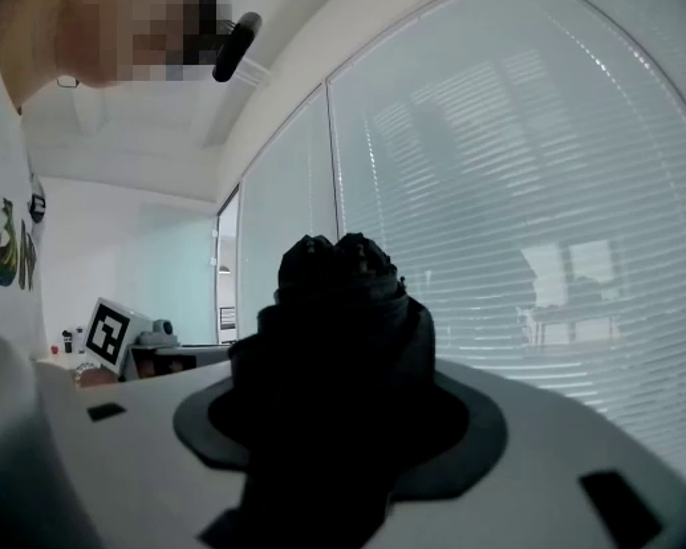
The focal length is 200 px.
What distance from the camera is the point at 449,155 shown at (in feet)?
1.40

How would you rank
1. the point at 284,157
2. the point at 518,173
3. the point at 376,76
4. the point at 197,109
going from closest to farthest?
the point at 518,173 < the point at 376,76 < the point at 284,157 < the point at 197,109

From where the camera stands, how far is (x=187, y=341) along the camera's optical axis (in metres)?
1.83

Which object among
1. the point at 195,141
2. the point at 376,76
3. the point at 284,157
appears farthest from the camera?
the point at 195,141

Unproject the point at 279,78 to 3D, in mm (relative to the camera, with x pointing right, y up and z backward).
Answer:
(-546, 1588, -1175)

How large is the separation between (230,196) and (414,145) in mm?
1905

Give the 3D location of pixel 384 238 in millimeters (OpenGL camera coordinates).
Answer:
(122, 107, -577)

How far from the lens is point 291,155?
96.4 cm

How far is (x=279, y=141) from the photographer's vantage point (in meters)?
1.08

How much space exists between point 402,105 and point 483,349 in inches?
29.28

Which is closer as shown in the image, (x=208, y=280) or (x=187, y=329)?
(x=187, y=329)

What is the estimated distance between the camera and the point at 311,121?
0.85 m

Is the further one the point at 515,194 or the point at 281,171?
the point at 281,171

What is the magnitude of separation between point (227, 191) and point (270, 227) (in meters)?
1.16

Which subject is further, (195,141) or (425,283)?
(195,141)

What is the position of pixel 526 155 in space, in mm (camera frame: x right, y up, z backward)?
(404, 254, -298)

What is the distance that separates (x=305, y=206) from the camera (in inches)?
33.52

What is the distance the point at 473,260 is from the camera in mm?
407

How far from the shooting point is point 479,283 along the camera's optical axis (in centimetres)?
39.7

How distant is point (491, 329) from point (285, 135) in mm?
1334

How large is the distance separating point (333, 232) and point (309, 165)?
0.39m

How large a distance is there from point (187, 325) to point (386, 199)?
2344 millimetres

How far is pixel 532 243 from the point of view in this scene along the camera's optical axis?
314mm
